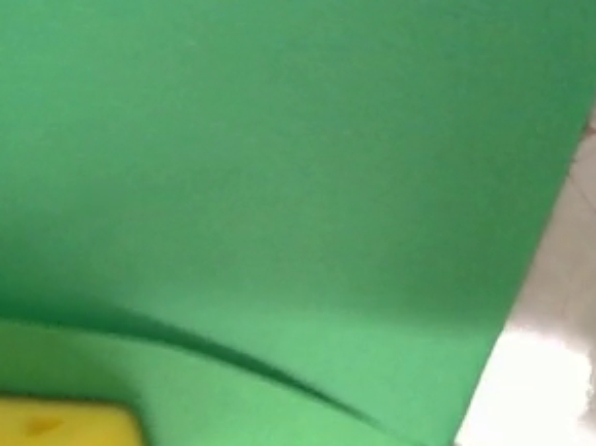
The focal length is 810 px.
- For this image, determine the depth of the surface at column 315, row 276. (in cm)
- 11.9 centimeters.
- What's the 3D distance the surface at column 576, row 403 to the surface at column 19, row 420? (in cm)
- 7.6 centimeters.
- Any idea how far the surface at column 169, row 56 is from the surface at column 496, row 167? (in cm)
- 5.0 centimeters.
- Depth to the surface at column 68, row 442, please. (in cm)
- 11.3 centimeters.
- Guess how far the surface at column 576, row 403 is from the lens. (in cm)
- 10.2 centimeters.
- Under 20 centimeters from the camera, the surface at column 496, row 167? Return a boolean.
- True
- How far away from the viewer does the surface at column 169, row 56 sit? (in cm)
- 11.8 centimeters.
